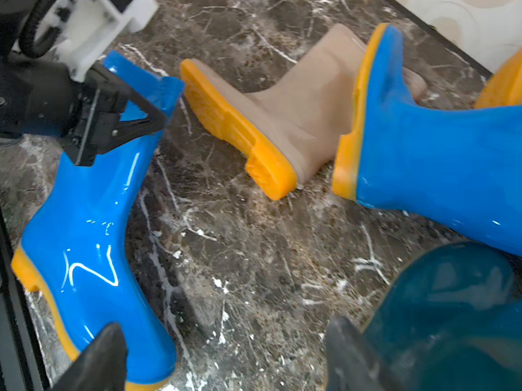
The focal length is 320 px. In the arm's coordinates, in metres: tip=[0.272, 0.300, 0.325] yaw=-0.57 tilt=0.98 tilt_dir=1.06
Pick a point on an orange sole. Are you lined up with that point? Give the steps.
Orange sole: pixel (269, 168)
Where the gripper would land if lowered straight down: (249, 343)
Gap right in the picture ≈ 0.031 m
Gap up in the picture ≈ 0.174 m
Picture right, in the arm's axes = (cos(yaw), sin(yaw)) = (cos(-0.57), sin(-0.57)) = (0.842, -0.540)
Picture up, in the arm's axes = (-sin(yaw), cos(yaw)) = (0.540, 0.842)
Move = gap right × picture right + gap up × picture up = 0.031 × (0.842, -0.540) + 0.174 × (0.540, 0.842) = (0.120, 0.130) m
New position = tip + move = (0.272, 0.300) + (0.120, 0.130) = (0.392, 0.430) m
Length of the move = √(0.120² + 0.130²) = 0.177 m
Lined up (within 0.02 m)? 0.177 ≥ 0.02, so no
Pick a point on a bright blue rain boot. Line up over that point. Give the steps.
Bright blue rain boot: pixel (70, 258)
Where the gripper would land if lowered straight down: (249, 343)
Gap right in the picture ≈ -0.180 m
Gap up in the picture ≈ 0.069 m
Picture right, in the arm's axes = (cos(yaw), sin(yaw)) = (cos(-0.57), sin(-0.57)) = (0.842, -0.540)
Picture up, in the arm's axes = (-sin(yaw), cos(yaw)) = (0.540, 0.842)
Move = gap right × picture right + gap up × picture up = -0.180 × (0.842, -0.540) + 0.069 × (0.540, 0.842) = (-0.114, 0.155) m
New position = tip + move = (0.272, 0.300) + (-0.114, 0.155) = (0.158, 0.455) m
Length of the move = √((-0.114)² + 0.155²) = 0.192 m
Lined up to begin with (within 0.02 m)? 0.192 ≥ 0.02, so no
